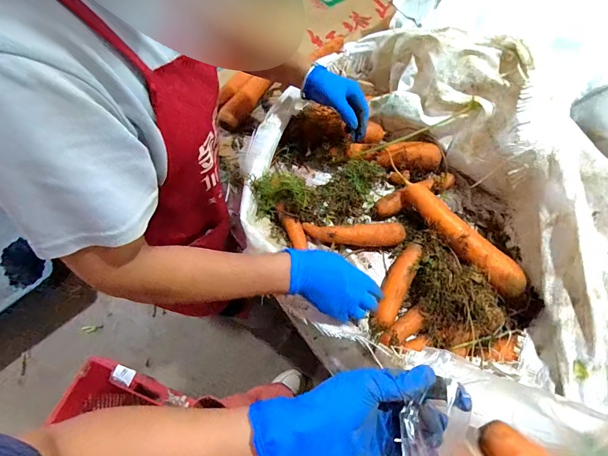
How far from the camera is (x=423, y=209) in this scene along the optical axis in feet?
1.760

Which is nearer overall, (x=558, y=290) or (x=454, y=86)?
(x=558, y=290)

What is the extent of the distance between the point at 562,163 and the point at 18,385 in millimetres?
1826

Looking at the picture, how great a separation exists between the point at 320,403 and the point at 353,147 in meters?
0.453

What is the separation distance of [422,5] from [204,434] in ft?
2.511

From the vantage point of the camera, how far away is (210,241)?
580mm

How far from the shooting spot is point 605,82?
47.4 cm

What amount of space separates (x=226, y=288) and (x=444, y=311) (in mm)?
302

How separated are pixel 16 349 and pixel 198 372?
0.868 m

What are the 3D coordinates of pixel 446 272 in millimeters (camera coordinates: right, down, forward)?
(203, 64, 478)

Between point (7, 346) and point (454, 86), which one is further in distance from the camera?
point (7, 346)

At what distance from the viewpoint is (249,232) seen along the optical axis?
1.762 ft

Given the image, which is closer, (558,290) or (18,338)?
(558,290)

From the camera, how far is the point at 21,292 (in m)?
1.315

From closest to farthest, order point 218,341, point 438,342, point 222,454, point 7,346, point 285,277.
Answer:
point 222,454, point 285,277, point 438,342, point 218,341, point 7,346

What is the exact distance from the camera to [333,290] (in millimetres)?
424

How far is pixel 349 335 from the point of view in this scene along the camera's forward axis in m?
0.431

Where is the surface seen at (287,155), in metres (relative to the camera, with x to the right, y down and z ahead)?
(-0.030, -0.137, 0.628)

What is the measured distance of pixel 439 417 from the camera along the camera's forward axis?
0.243 m

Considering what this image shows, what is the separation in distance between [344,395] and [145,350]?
1.184 meters

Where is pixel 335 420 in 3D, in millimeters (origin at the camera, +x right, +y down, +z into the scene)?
(23, 142, 248)

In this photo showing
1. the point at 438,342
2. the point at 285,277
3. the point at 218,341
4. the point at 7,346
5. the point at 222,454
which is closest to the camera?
the point at 222,454

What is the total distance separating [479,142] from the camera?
1.788 ft
